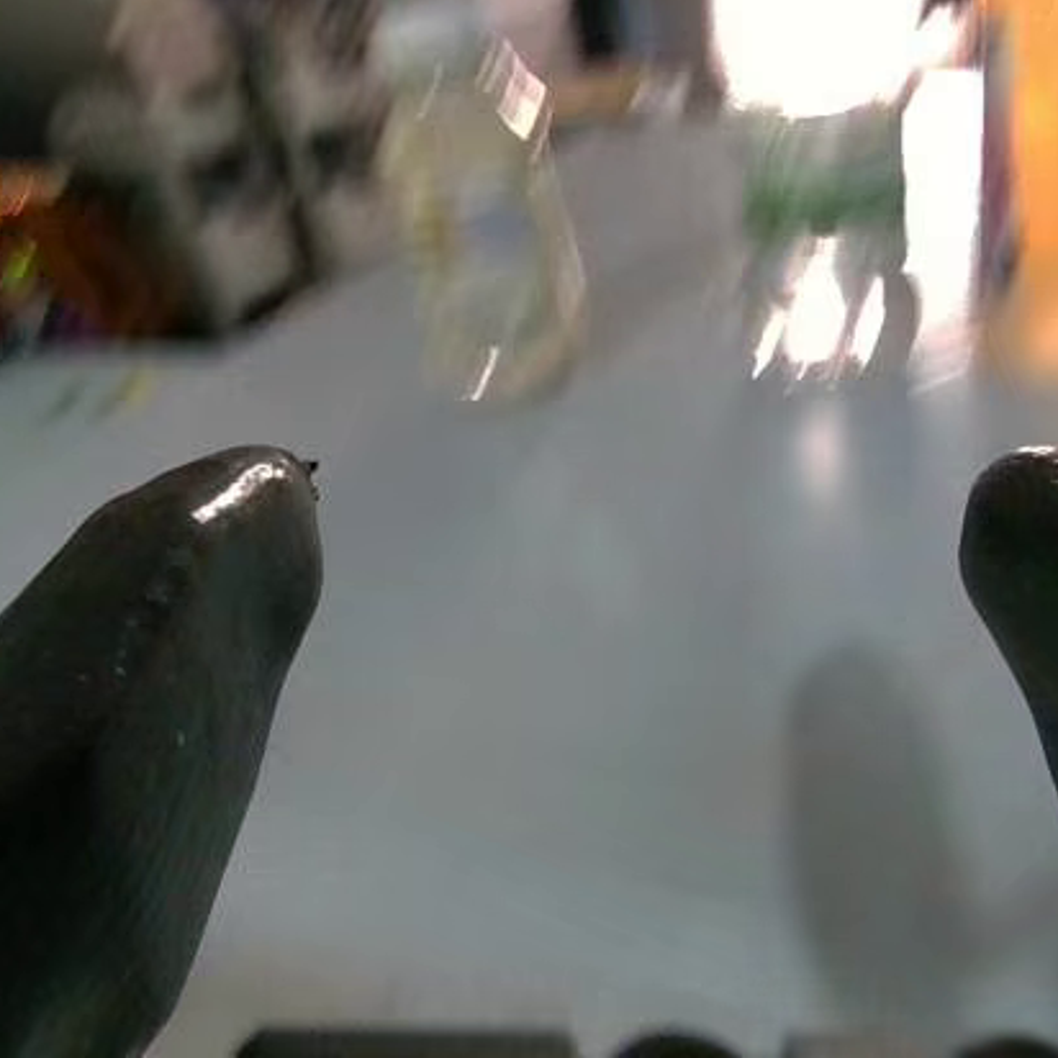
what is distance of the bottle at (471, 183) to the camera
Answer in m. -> Close to 0.348 meters.
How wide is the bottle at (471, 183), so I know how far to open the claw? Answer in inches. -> roughly 2.2 inches
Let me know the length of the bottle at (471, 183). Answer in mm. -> It's about 119 millimeters long.
